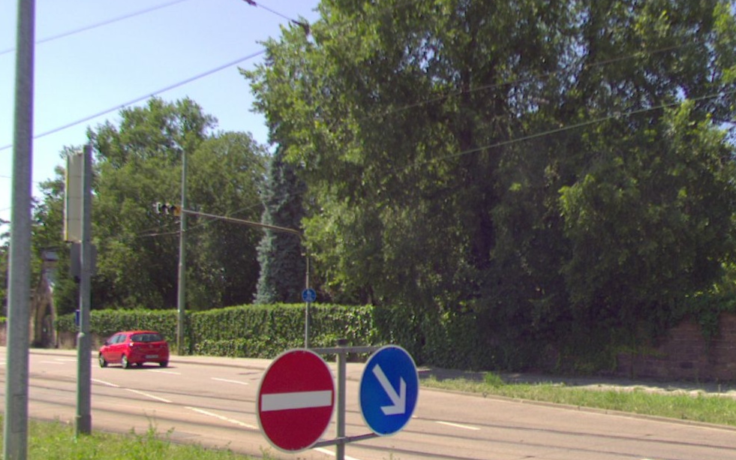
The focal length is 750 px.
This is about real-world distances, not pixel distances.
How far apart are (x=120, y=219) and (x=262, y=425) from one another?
4065cm

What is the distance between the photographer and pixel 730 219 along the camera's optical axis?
1974 cm

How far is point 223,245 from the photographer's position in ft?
168

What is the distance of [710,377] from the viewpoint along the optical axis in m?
19.3

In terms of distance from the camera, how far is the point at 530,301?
68.6 feet

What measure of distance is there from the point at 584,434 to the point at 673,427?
1772mm

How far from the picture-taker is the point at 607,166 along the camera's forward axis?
63.6 ft

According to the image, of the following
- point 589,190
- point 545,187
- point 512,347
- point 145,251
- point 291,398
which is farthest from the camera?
point 145,251

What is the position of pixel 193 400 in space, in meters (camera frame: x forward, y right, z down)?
(17.88, -4.01, 3.89)

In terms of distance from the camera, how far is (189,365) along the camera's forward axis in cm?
3389

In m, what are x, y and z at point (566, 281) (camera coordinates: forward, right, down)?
(22.20, 6.02, 1.48)

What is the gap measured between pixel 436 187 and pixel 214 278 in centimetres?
2902

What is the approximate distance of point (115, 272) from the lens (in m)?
50.4

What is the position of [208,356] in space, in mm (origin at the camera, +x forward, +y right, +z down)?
(38949, -8003, 6252)

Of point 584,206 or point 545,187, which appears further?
point 545,187

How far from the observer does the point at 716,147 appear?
19.3m

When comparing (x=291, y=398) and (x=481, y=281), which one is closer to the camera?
(x=291, y=398)

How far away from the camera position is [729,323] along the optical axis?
19.0 meters

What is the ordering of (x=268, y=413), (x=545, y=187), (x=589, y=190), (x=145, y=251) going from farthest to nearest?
(x=145, y=251) → (x=545, y=187) → (x=589, y=190) → (x=268, y=413)

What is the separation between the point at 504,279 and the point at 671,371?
5.85 metres

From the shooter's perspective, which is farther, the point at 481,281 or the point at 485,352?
the point at 485,352

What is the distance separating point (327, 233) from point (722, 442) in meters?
19.1

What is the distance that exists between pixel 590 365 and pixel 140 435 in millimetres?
14766
